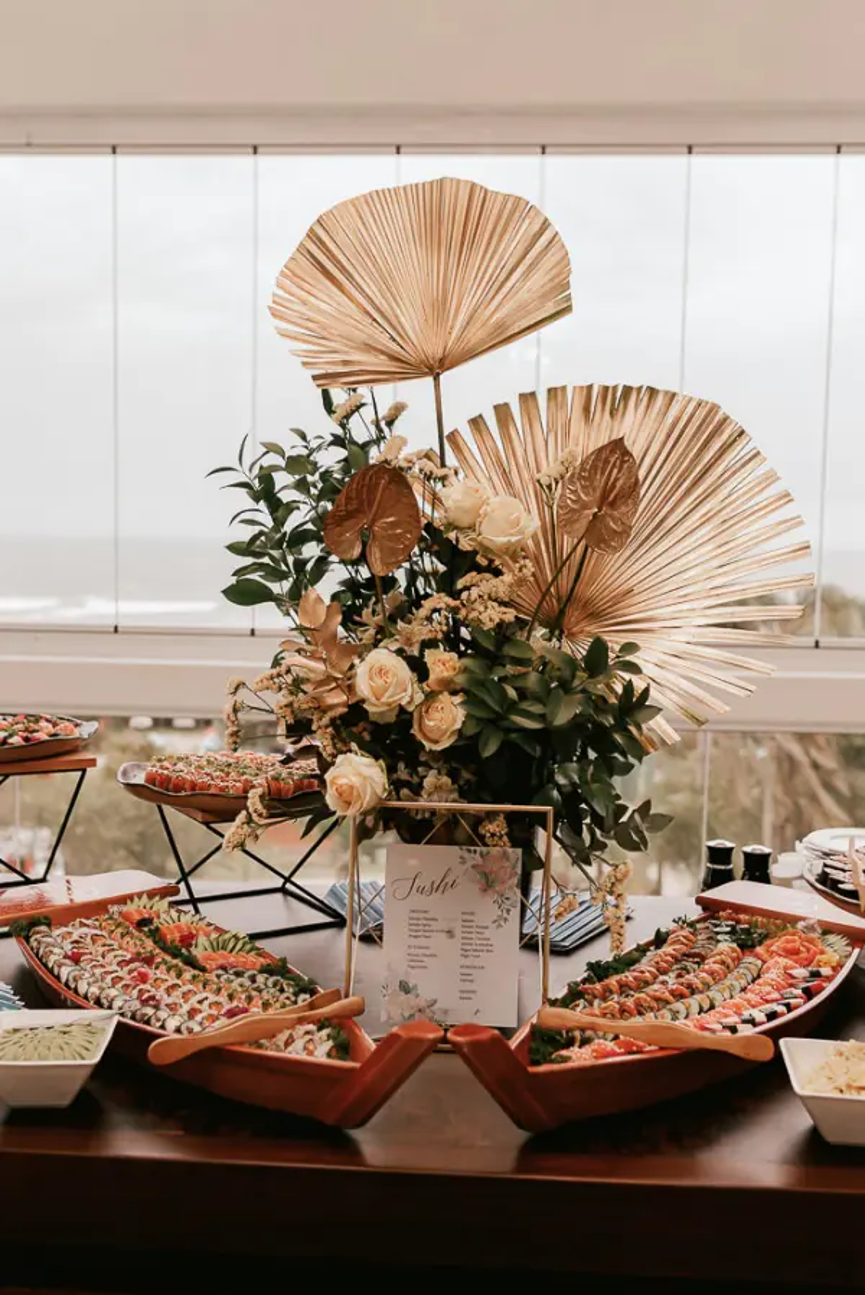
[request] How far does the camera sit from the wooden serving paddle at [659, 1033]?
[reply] 1.82 m
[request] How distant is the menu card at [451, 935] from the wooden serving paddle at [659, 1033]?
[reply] 0.32 m
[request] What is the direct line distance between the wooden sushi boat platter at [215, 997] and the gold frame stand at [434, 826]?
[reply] 0.33 m
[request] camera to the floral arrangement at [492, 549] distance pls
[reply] 2.02 m
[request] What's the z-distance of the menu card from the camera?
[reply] 2.04 m
